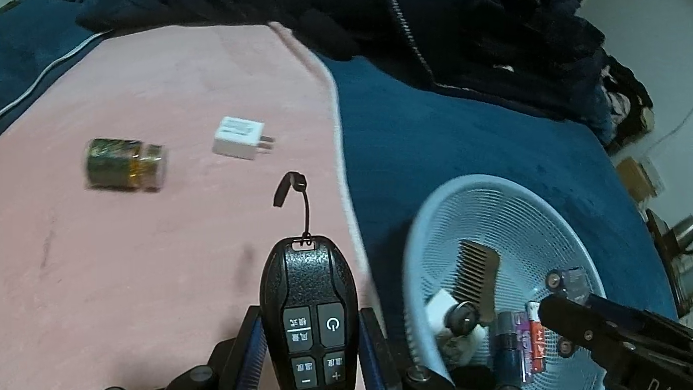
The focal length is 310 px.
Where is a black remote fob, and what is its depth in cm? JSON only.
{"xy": [309, 298], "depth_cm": 10.6}
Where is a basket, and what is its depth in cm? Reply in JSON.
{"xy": [496, 212], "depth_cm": 29.0}
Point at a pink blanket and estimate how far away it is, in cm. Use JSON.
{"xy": [55, 292], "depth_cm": 18.7}
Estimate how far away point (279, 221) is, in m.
0.28
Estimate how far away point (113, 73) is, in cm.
35.6
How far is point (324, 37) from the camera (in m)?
0.47
